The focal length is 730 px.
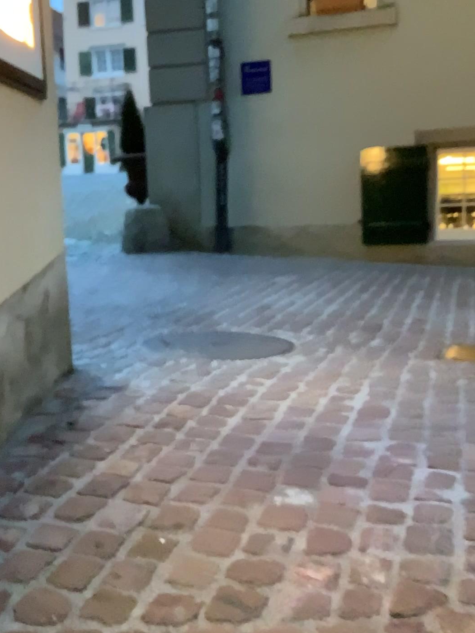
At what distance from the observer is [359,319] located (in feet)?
12.9

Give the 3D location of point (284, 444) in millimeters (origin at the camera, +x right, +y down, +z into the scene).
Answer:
(130, 356, 2044)

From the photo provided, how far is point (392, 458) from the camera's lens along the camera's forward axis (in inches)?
75.8

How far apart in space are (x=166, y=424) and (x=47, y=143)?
105 centimetres

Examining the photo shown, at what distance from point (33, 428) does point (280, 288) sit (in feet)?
9.57

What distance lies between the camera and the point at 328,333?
3.59m

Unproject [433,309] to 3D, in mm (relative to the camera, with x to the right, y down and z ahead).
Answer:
(1140, -43, 4244)

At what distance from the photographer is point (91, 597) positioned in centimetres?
135

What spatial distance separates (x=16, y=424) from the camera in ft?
6.98

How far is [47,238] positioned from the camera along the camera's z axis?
2.44 m

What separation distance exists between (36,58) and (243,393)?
4.23ft

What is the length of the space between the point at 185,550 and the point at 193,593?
0.50 ft

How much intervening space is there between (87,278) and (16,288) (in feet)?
8.86

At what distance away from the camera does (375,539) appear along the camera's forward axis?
4.95ft

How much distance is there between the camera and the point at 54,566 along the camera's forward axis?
4.71 ft

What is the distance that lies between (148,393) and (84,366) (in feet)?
1.40

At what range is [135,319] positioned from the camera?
3770mm

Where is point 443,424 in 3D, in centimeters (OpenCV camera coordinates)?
(61, 32, 218)
